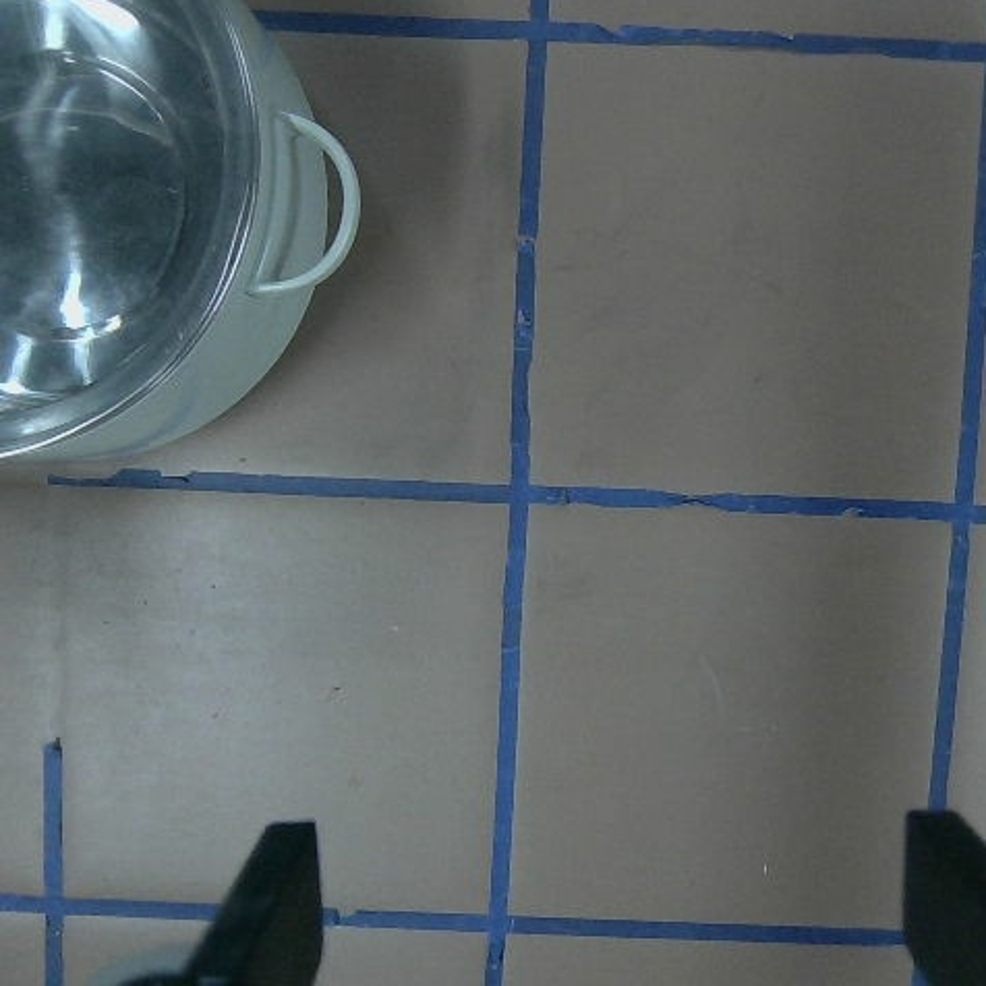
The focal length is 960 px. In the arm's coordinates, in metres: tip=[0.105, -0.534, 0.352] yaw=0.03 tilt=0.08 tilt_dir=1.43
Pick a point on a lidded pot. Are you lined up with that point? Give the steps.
Lidded pot: pixel (264, 303)
Where the gripper would land: (555, 586)
Offset right in the picture ≈ -0.119 m
Offset up in the picture ≈ 0.134 m
Picture right, in the arm's axes = (cos(yaw), sin(yaw)) = (cos(0.03), sin(0.03)) = (1.000, 0.030)
Picture up, in the arm's axes = (-sin(yaw), cos(yaw)) = (-0.030, 1.000)
Move = offset right × picture right + offset up × picture up = -0.119 × (1.000, 0.030) + 0.134 × (-0.030, 1.000) = (-0.123, 0.130) m
Target = tip + move = (0.105, -0.534) + (-0.123, 0.130) = (-0.018, -0.404) m
Distance to move = √((-0.123)² + 0.130²) = 0.179 m
Lined up (within 0.02 m)? 0.179 ≥ 0.02, so no
